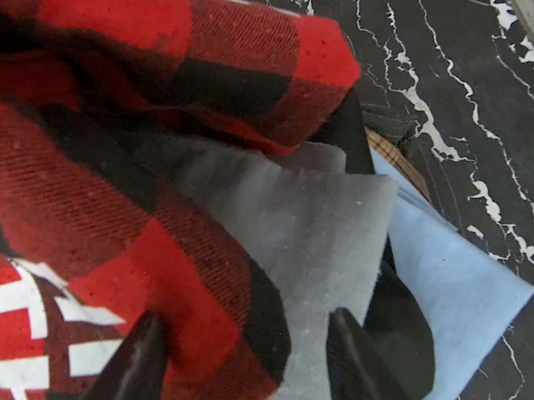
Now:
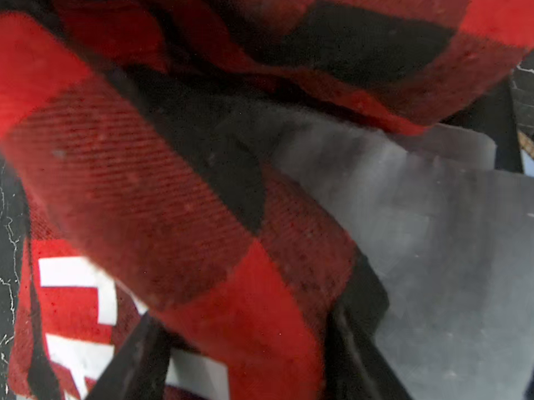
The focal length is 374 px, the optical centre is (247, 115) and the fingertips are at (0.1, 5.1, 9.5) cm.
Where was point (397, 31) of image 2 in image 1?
[248, 80]
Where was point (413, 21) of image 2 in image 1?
[258, 72]
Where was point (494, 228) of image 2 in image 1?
[336, 217]
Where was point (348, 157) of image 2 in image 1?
[234, 174]
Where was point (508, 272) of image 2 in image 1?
[344, 248]
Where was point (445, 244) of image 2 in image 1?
[305, 234]
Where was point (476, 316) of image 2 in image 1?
[323, 285]
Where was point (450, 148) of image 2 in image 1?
[314, 160]
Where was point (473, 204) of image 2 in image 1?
[324, 201]
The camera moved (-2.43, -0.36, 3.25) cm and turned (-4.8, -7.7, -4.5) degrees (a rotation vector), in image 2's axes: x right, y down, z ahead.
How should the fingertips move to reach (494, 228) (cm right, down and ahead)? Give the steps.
Match in image 1: (336, 217)
Lens distortion: small
Without the rotation = (336, 217) rotated by (4.8, 7.7, 4.5) degrees = (381, 196)
Disparity in x = 381 − 494 = -113 px
Pixels from centre = 381 − 247 = 134 px
Depth = (focal length × move right − pixels from centre × move ahead) / disparity = (374 × (-2.43) − 134 × 3.25) / (-113) = (-908.82 − 435.5) / (-113) = -1344.32 / (-113) = 11.9 cm
Right of the camera ≈ 7.9 cm
Down from the camera ≈ 3.4 cm
From the fingertips = (right, down, depth) − fingertips = (7.9, 3.4, 11.9) − (0.1, 5.1, 9.5) = (7.8, -1.7, 2.4) cm
Between the fingers? no
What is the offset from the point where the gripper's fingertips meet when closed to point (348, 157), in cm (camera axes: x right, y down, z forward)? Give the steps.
Match in image 1: (234, 174)
Lens distortion: small
Without the rotation = (234, 174) rotated by (4.8, 7.7, 4.5) degrees = (281, 143)
Disparity in x = 281 − 348 = -67 px
Pixels from centre = 281 − 247 = 34 px
Depth = (focal length × move right − pixels from centre × move ahead) / disparity = (374 × (-2.43) − 34 × 3.25) / (-67) = (-908.82 − 110.5) / (-67) = -1019.32 / (-67) = 15.2 cm
Right of the camera = (x − centre x) × depth / focal length = (348 − 247) × 15.2 / 374 = 4.1 cm
Down from the camera = (y − centre y) × depth / focal length = (157 − 115) × 15.2 / 374 = 1.7 cm
From the fingertips = (right, down, depth) − fingertips = (4.1, 1.7, 15.2) − (0.1, 5.1, 9.5) = (4.0, -3.4, 5.7) cm
Between the fingers? no
